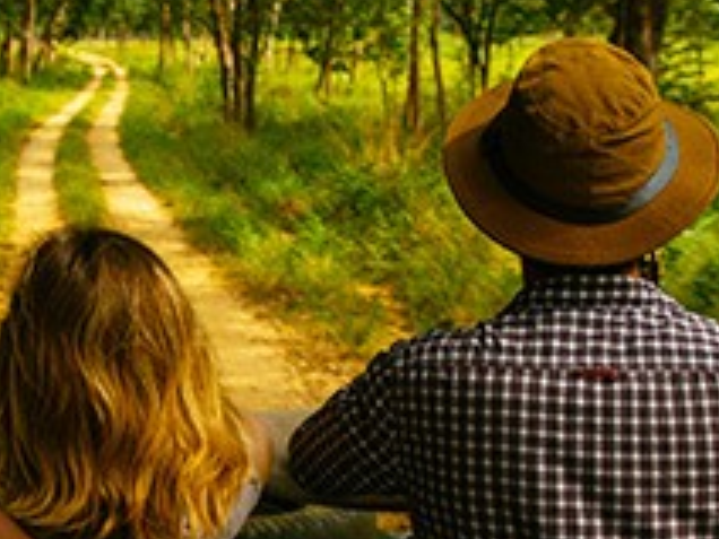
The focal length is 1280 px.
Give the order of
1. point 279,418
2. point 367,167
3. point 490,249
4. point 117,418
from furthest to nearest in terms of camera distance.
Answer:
point 367,167
point 490,249
point 279,418
point 117,418

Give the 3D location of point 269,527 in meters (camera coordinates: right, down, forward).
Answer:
(-0.21, 0.61, 3.00)

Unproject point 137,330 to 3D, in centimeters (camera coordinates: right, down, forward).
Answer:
(-35, 10, 200)

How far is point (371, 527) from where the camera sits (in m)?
3.05

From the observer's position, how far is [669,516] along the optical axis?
1831 millimetres

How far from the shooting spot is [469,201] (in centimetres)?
220

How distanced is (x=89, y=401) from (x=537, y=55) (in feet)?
2.82

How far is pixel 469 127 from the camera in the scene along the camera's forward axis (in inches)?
94.0

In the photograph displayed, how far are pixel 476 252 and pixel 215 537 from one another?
825 cm

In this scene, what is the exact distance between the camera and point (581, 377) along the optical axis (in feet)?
6.06

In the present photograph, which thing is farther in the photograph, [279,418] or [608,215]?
[279,418]

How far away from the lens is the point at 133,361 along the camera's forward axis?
1.99m

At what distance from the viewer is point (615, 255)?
199 centimetres

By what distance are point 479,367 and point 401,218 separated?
33.3 ft

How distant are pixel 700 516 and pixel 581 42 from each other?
0.76m

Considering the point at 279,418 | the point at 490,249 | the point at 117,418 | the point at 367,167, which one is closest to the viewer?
the point at 117,418

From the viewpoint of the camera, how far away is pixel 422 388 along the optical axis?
6.34 feet

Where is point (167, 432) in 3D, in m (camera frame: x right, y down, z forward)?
(-0.30, 0.25, 1.94)

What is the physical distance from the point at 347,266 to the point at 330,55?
16480 millimetres

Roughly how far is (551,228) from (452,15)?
2455cm

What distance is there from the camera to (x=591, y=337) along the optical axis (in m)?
1.88

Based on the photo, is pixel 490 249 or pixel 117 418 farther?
pixel 490 249
